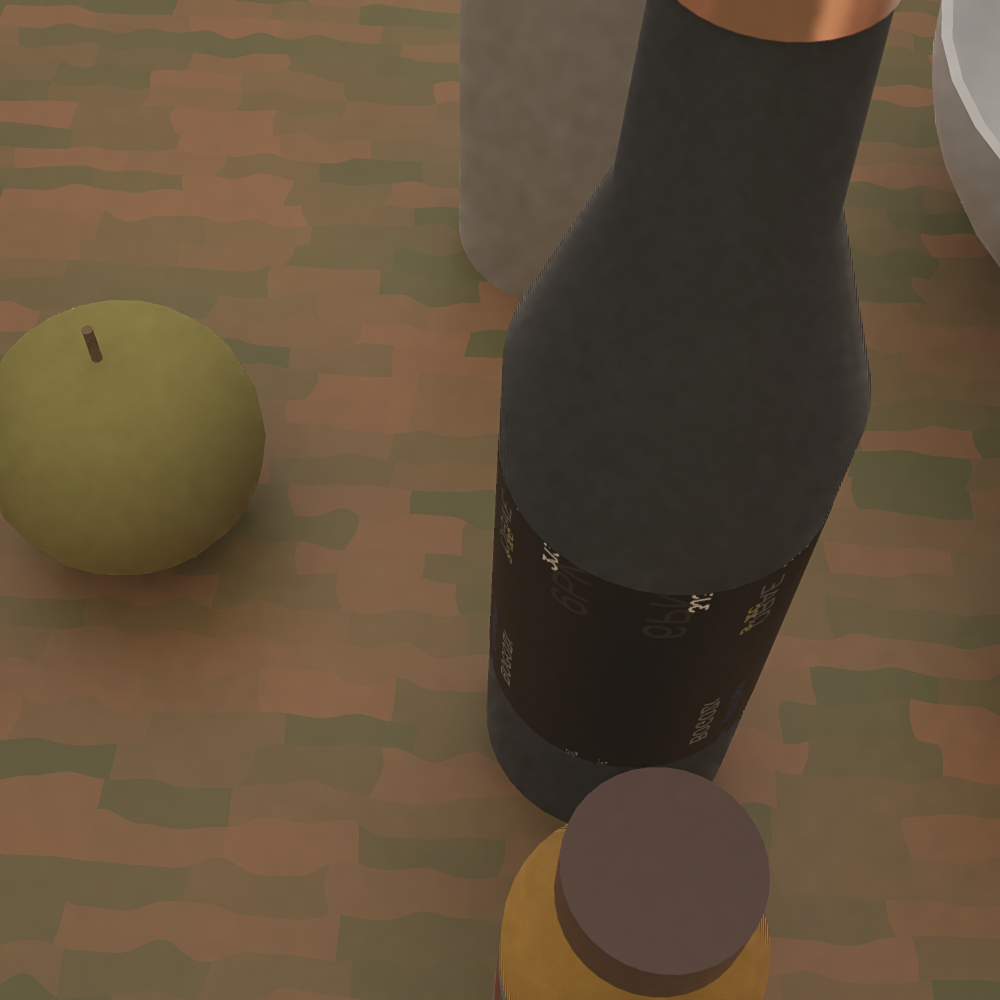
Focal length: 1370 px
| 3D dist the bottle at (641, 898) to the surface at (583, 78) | 0.215m |
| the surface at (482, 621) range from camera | 0.352m |
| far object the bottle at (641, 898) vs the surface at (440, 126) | the surface at (440, 126) |
